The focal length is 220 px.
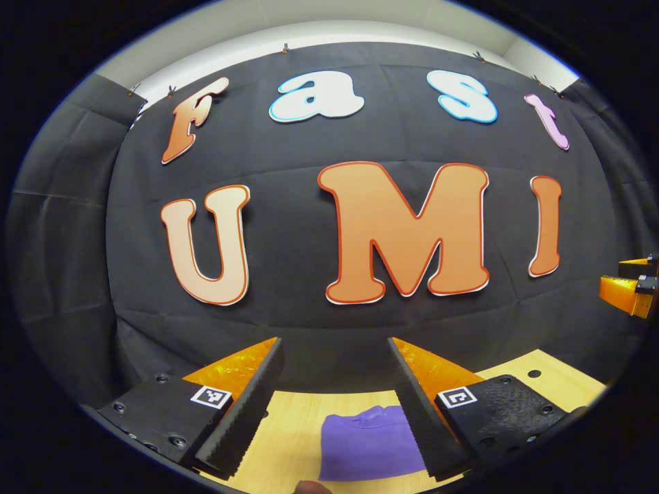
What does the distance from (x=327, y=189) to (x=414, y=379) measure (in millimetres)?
385

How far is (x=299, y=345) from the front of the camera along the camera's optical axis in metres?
0.469

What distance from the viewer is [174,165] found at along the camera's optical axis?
1.507ft

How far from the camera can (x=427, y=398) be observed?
64mm

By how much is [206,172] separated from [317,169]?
0.274 m

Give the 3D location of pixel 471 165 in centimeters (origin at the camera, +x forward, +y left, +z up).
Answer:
(36.3, -29.8, 20.0)

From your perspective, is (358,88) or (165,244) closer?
(358,88)

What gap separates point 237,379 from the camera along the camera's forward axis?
8.0 cm

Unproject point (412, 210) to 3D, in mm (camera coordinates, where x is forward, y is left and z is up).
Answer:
(389, -155, 79)

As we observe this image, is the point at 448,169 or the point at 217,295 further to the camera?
the point at 217,295

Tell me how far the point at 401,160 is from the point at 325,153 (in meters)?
0.155

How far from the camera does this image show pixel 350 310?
0.440 metres

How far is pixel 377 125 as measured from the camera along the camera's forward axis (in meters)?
0.394

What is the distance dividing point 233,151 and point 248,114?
12.5 cm

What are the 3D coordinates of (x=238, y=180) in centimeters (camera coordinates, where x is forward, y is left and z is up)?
(43.1, 19.8, 16.4)

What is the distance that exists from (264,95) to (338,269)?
526 millimetres

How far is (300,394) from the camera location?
56.9 cm

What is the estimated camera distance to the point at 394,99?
1.251 feet

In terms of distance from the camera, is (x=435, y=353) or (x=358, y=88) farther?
(x=435, y=353)

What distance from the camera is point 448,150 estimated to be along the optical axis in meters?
0.372

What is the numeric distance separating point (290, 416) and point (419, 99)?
1.005m
